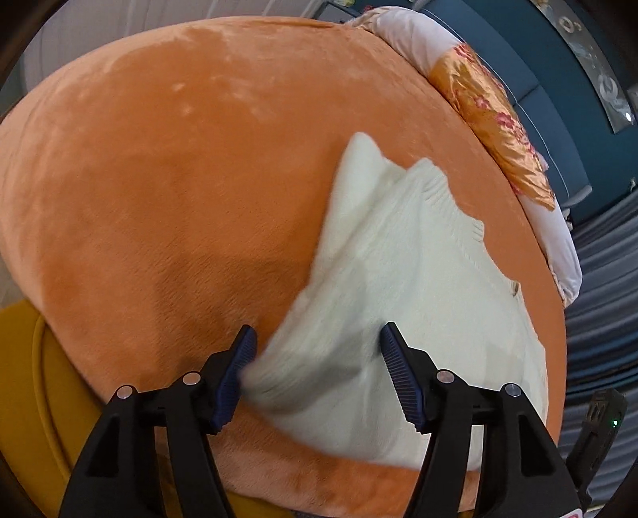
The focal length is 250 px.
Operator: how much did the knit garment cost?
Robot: i can't tell what the garment cost from a photo.
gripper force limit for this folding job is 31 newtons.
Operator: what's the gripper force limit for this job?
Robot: the gripper force limit is 31 newtons.
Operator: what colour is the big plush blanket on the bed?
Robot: the blanket is orange.
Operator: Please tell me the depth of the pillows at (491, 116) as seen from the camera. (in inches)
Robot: 23.9
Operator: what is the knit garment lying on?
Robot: on the fuzzy bed covering
